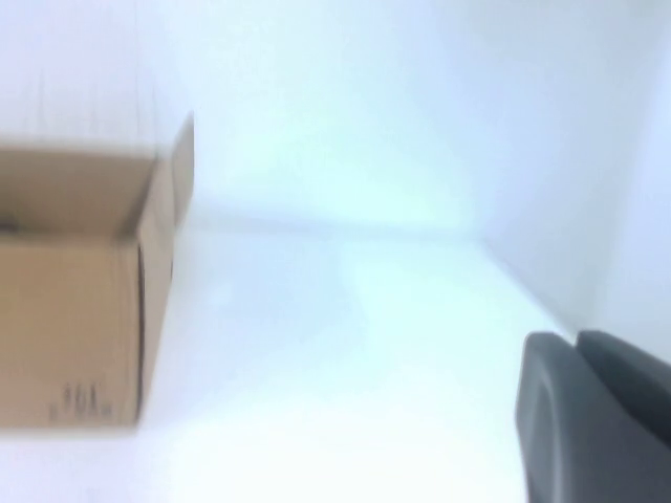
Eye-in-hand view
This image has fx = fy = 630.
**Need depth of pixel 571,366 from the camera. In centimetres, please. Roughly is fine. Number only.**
10

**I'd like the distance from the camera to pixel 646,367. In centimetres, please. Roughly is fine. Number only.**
10

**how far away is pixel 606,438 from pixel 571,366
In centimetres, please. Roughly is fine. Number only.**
2

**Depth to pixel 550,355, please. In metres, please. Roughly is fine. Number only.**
0.10

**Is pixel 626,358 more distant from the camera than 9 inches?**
Nope

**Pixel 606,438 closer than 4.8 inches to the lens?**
Yep

